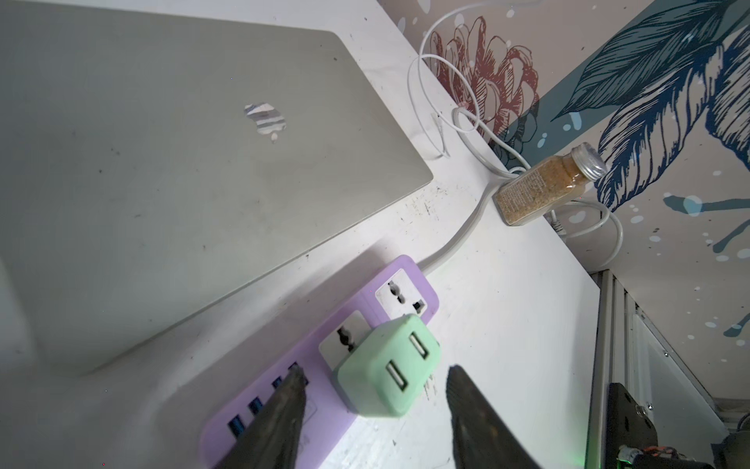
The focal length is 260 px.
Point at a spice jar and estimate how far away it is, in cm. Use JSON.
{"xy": [553, 183], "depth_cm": 30.8}
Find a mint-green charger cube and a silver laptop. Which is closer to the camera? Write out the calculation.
Mint-green charger cube: pixel (384, 373), depth ≈ 11.2 cm
Silver laptop: pixel (201, 144), depth ≈ 17.8 cm
Compare the depths: 11.2 < 17.8
Answer: mint-green charger cube
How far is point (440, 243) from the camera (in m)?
0.279
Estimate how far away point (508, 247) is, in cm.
34.1
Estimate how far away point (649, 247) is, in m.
0.431
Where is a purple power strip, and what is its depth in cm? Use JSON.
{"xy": [329, 419], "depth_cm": 13.3}
